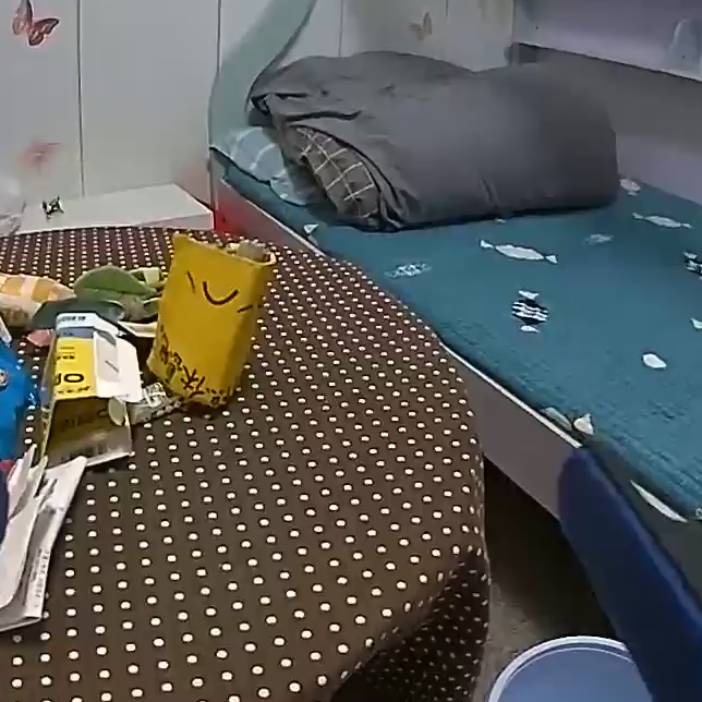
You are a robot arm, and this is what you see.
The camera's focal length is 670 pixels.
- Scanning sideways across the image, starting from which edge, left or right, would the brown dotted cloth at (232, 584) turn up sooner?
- left
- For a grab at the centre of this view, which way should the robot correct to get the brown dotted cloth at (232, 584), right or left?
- left
